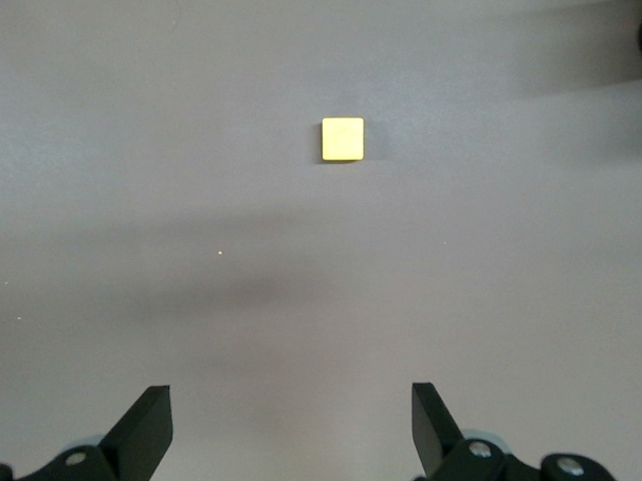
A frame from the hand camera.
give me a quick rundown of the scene A small yellow block sits on a plain, smooth grey surface, with a few tiny light specks scattered around. Two black gripper fingers come in from the bottom edge, and there's a bit of something dark at the right edge near the top.
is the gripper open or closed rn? Open, fingers wide apart
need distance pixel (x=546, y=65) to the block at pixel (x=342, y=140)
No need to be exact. approximately 28 cm
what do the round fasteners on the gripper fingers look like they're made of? They look like shiny silver metal.
